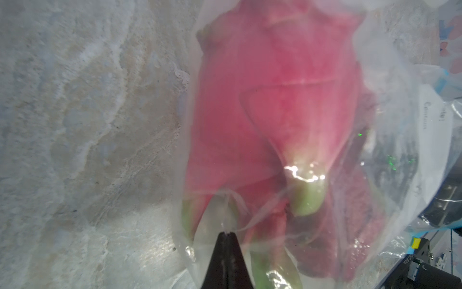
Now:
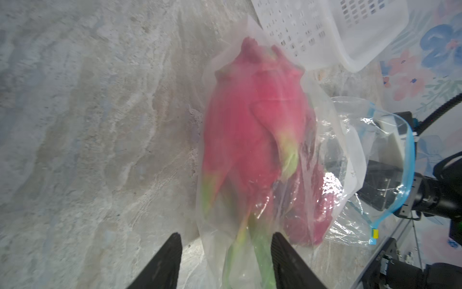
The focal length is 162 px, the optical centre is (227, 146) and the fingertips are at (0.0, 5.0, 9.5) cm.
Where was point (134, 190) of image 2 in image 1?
[95, 179]
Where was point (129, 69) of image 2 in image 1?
[82, 5]
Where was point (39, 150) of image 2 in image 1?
out of view
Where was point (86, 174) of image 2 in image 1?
[22, 155]
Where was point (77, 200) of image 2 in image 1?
[12, 191]
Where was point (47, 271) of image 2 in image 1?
out of view
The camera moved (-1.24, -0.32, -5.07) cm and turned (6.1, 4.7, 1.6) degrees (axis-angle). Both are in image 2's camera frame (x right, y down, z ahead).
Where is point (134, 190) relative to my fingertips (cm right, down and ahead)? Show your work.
Match in image 1: (95, 179)
Lens distortion: small
Without the rotation = (95, 179) rotated by (-6.1, -4.7, -1.6) degrees = (68, 205)
Disparity in x = 68 - 134 = -66 px
Pixels from centre = 68 - 227 = -159 px
Depth = (focal length * move right - pixels from centre * move ahead) / disparity = (162 * (-1.24) - (-159) * (-5.07)) / (-66) = (-200.88 - 806.13) / (-66) = -1007.01 / (-66) = 15.3 cm
Right of the camera: about -8.8 cm
Down from the camera: about 3.9 cm
Offset = (right, down, depth) - fingertips = (-8.8, 3.9, 15.3) - (0.0, 5.0, 9.5) = (-8.8, -1.1, 5.8) cm
Between the fingers? no
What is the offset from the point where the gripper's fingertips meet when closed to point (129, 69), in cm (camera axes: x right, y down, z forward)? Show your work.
Match in image 1: (82, 5)
Lens distortion: small
Without the rotation = (82, 5) rotated by (-6.1, -4.7, -1.6) degrees = (66, 28)
Disparity in x = 66 - 129 = -63 px
Pixels from centre = 66 - 227 = -161 px
Depth = (focal length * move right - pixels from centre * move ahead) / disparity = (162 * (-1.24) - (-161) * (-5.07)) / (-63) = (-200.88 - 816.27) / (-63) = -1017.15 / (-63) = 16.1 cm
Right of the camera: about -9.7 cm
Down from the camera: about -7.2 cm
Offset = (right, down, depth) - fingertips = (-9.7, -7.2, 16.1) - (0.0, 5.0, 9.5) = (-9.7, -12.2, 6.6) cm
Between the fingers? no
